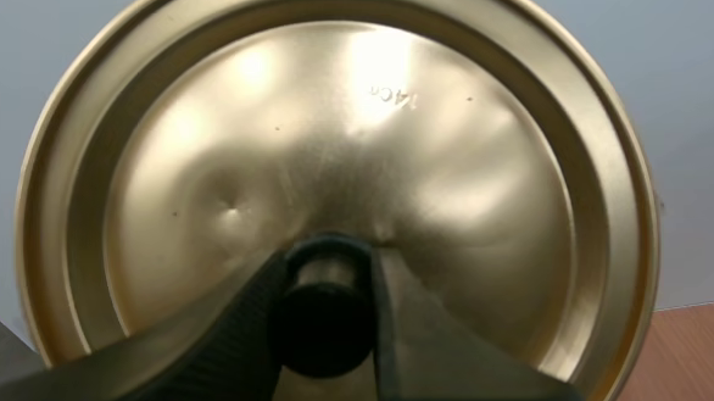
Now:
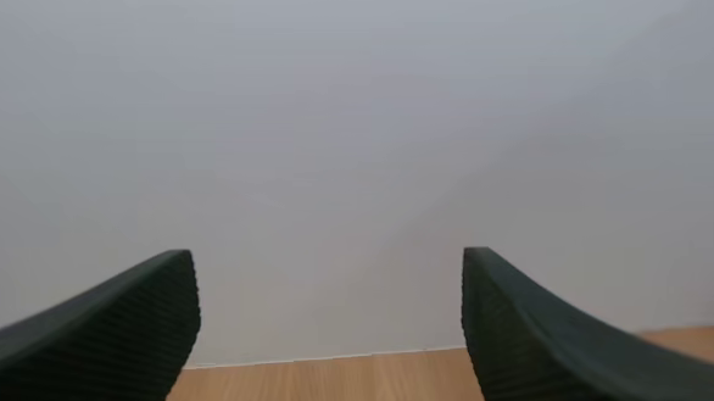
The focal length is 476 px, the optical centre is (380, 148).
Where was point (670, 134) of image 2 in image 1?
out of view
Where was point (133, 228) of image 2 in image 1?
hidden
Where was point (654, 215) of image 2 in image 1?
out of view
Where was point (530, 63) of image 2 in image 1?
[711, 70]
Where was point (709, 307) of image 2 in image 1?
out of view
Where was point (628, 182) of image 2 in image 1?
out of view
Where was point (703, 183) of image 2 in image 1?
out of view
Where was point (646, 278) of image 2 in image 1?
out of view
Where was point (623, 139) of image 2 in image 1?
out of view
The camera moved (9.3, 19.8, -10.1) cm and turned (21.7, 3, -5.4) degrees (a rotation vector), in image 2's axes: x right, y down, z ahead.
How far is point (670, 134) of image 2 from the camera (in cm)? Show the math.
In image 1: out of view, so can't triangulate
Estimated depth ≈ 52.9 cm
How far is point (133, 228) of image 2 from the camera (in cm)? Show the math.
In image 1: hidden, so can't triangulate
Estimated depth ≈ 49.7 cm
